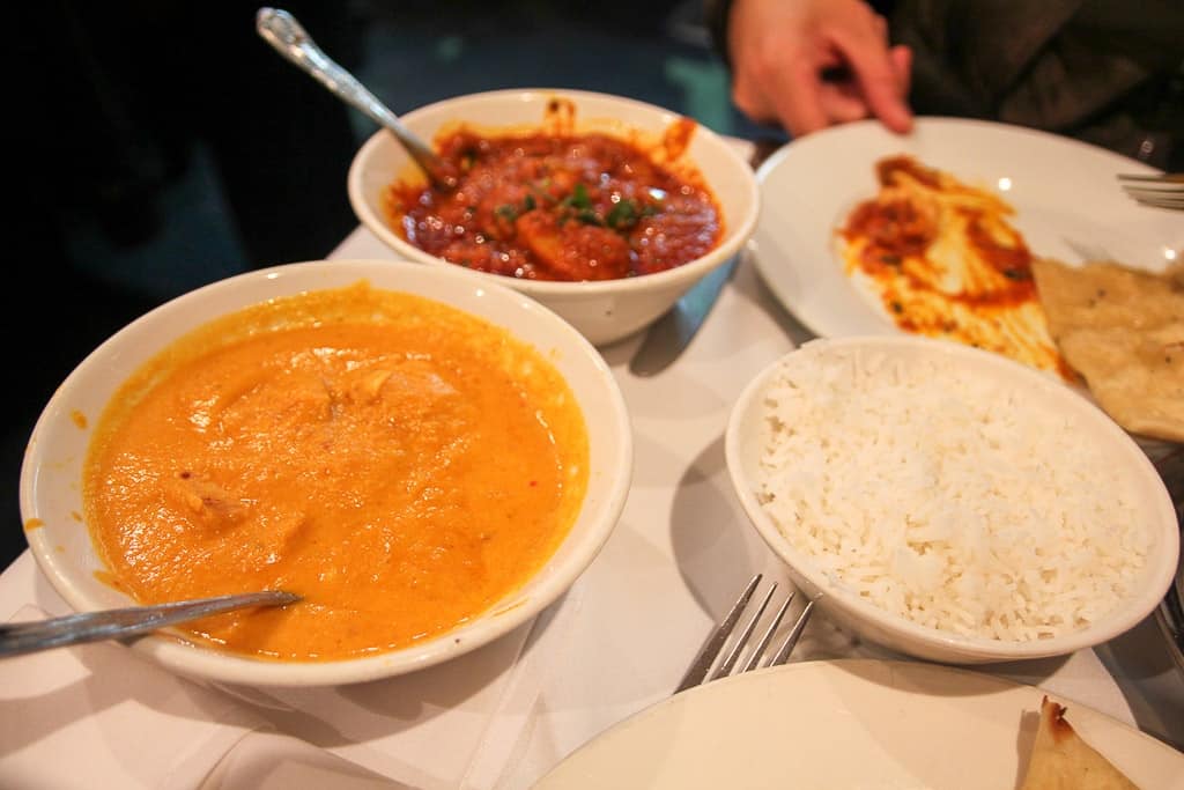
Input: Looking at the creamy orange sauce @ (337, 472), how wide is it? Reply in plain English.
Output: I'd estimate 0.133 m.
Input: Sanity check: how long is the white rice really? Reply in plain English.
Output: Estimated 0.112 m.
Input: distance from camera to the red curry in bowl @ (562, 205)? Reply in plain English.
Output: Depth: 0.369 m.
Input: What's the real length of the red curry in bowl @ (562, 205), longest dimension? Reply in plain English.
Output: It comes to about 0.126 m.
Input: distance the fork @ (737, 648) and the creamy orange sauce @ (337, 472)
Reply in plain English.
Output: Approximately 0.115 m.
